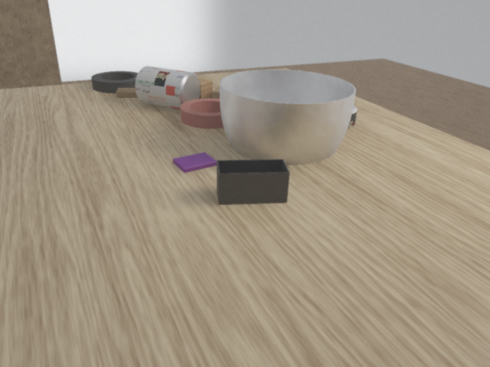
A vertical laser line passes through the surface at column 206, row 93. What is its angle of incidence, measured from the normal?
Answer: 90 deg
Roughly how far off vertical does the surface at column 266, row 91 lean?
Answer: 5 deg
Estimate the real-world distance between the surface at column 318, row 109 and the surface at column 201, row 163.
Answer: 179 millimeters
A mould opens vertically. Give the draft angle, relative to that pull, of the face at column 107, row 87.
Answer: 0 deg
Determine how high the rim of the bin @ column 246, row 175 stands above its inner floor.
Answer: 40 millimeters
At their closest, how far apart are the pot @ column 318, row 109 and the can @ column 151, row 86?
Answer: 121 millimeters
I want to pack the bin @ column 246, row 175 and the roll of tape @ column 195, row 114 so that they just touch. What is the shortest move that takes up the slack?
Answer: 228 millimeters
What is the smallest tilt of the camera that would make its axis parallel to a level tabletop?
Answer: 27 deg
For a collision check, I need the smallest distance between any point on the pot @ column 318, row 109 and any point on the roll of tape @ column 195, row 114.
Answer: 18 millimeters
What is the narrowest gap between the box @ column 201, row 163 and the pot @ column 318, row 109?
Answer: 45 millimeters
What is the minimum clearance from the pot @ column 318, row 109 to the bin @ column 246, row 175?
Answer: 60 millimeters
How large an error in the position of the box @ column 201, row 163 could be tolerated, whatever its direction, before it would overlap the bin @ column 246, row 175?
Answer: 63 millimeters
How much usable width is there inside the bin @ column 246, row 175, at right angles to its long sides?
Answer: 37 millimeters
